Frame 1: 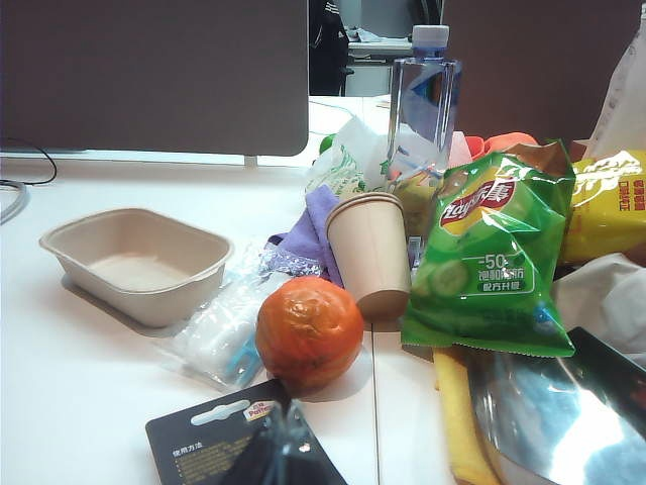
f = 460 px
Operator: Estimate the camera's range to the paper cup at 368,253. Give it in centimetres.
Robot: I'd estimate 38.8 centimetres.
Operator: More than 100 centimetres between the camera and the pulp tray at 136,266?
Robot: Nope
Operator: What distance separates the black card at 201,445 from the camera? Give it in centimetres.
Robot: 27.1 centimetres.
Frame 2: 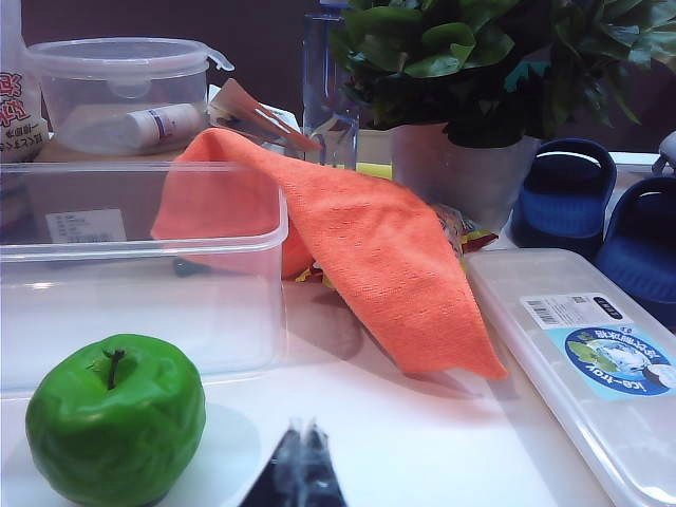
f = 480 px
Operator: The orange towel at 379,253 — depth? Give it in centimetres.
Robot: 32.9 centimetres or so.
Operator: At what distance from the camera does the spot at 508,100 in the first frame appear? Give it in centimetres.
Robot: About 67.5 centimetres from the camera.
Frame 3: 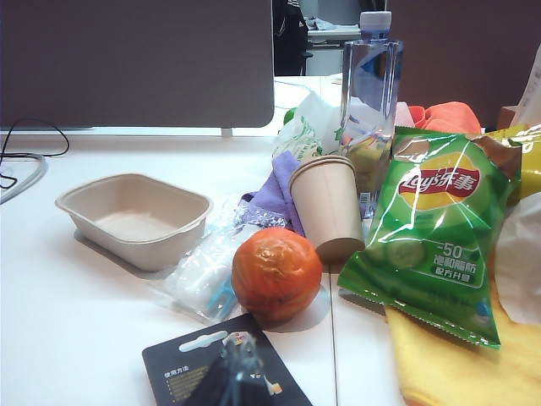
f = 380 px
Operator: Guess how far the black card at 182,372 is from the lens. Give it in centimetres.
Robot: It's 27.0 centimetres away.
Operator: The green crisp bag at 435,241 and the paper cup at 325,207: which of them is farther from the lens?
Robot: I'd go with the paper cup.
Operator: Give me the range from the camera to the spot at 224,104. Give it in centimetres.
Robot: 73.0 centimetres or so.
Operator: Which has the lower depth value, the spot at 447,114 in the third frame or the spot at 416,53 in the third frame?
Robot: The spot at 447,114 in the third frame is nearer.
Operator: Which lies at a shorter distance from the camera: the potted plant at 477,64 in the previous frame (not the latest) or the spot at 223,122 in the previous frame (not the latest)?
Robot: The potted plant at 477,64 in the previous frame (not the latest), by the look of it.
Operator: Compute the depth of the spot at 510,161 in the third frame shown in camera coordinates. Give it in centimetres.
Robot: Maybe 33.4 centimetres.
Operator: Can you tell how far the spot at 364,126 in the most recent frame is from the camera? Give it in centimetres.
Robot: Estimated at 45.1 centimetres.
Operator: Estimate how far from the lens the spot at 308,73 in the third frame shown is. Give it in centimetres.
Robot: I'd estimate 304.8 centimetres.
